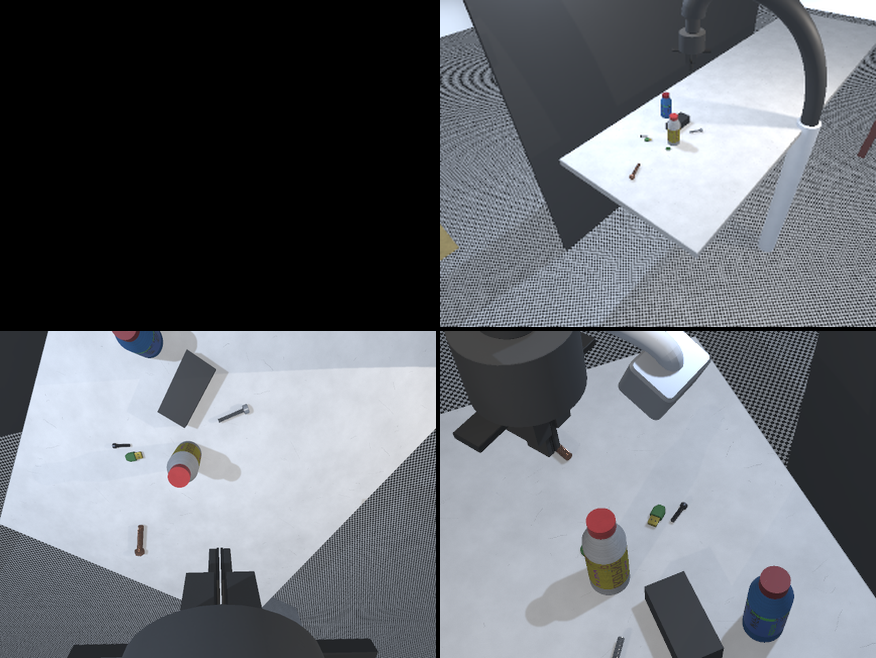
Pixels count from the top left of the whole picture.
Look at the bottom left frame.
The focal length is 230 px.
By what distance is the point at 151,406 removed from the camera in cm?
39.1

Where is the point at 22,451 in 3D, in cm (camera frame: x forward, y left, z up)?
(42.2, 35.3, 7.7)

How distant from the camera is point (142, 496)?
0.46 meters

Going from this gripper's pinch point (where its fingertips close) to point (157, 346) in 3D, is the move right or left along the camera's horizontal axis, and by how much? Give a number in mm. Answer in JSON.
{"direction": "left", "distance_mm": 86}

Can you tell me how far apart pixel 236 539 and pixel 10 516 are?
46.7cm

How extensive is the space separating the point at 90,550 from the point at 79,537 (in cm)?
3.8

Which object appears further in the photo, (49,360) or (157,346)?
(49,360)

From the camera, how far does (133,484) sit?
1.474 feet

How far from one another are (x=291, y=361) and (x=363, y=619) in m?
2.18

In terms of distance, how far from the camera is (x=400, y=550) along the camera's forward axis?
5.157ft

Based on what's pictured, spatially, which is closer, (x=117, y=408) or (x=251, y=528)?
(x=117, y=408)

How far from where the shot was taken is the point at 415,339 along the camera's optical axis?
0.35m

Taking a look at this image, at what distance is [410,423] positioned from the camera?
404 mm

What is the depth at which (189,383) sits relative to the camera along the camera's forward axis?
0.35 meters

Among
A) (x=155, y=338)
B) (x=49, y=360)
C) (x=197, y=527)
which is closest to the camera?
(x=155, y=338)

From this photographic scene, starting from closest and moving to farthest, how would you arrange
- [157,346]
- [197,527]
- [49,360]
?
[157,346] → [49,360] → [197,527]

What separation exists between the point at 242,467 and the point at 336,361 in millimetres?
222

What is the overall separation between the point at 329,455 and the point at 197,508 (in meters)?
0.27

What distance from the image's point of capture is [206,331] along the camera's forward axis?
0.35m

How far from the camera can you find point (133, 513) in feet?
1.56

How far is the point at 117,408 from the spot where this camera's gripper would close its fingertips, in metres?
0.35

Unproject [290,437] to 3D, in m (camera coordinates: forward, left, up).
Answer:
(0.413, -0.128, 0.100)

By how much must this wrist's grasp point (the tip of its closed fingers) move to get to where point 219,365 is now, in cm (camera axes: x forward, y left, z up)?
(21.4, 0.0, 24.5)

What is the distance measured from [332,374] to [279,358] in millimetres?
90

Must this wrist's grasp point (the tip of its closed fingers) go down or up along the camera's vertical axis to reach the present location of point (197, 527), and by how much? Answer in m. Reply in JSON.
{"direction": "down", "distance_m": 0.026}

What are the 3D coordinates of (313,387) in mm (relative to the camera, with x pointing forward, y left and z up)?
(380, -155, 173)
